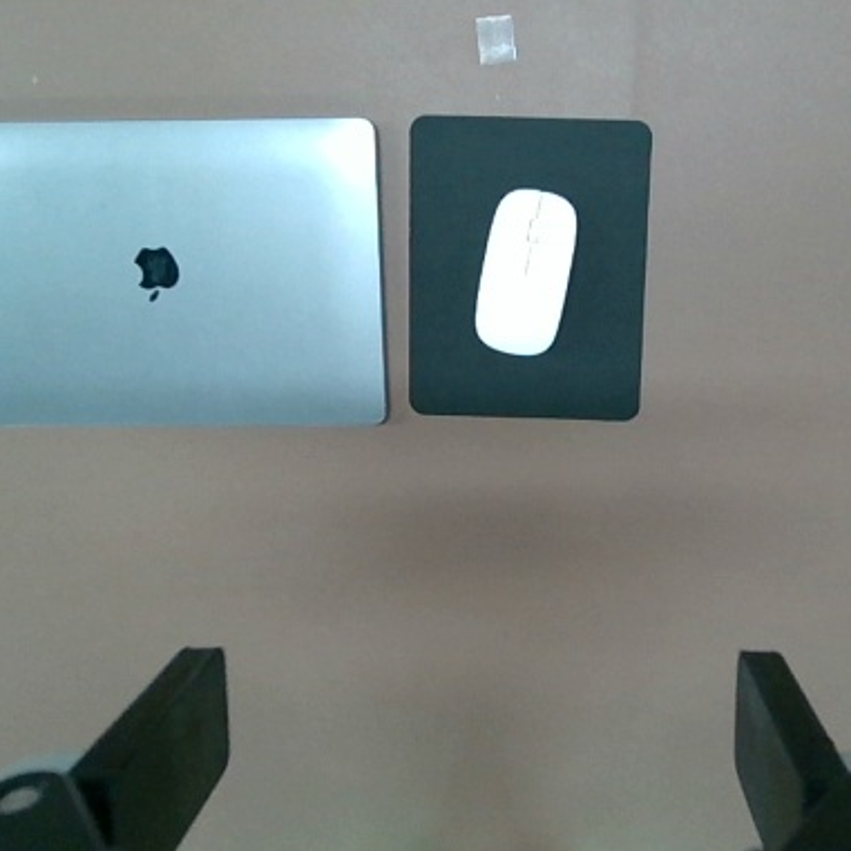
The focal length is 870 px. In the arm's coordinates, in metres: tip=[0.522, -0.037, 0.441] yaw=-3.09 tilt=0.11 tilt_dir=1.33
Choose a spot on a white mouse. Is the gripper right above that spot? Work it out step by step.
White mouse: at (534, 224)
Where the gripper would land: (543, 312)
Gap right in the image ≈ -0.005 m
Gap up in the image ≈ 0.060 m
Image right, in the arm's axes = (cos(yaw), sin(yaw)) = (cos(-3.09), sin(-3.09)) = (-0.999, -0.052)
Image up, in the arm's axes = (-sin(yaw), cos(yaw)) = (0.052, -0.999)
Move = gap right × image right + gap up × image up = -0.005 × (-0.999, -0.052) + 0.060 × (0.052, -0.999) = (0.008, -0.060) m
Target = tip + move = (0.522, -0.037) + (0.008, -0.060) = (0.530, -0.097) m
Length of the move = √(0.008² + (-0.060)²) = 0.061 m
Lined up (within 0.02 m)? 0.061 ≥ 0.02, so no
